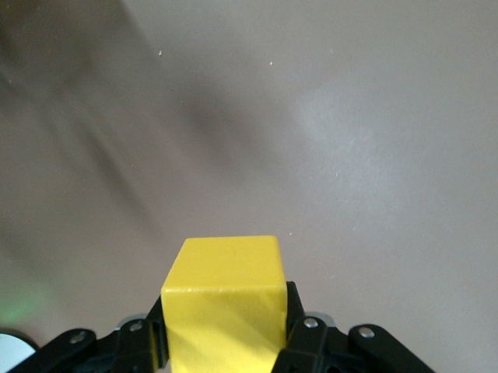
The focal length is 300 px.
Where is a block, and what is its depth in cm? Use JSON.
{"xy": [223, 291], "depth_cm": 11.9}
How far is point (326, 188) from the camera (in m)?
0.41
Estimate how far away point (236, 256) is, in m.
0.14
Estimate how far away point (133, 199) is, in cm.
45.5
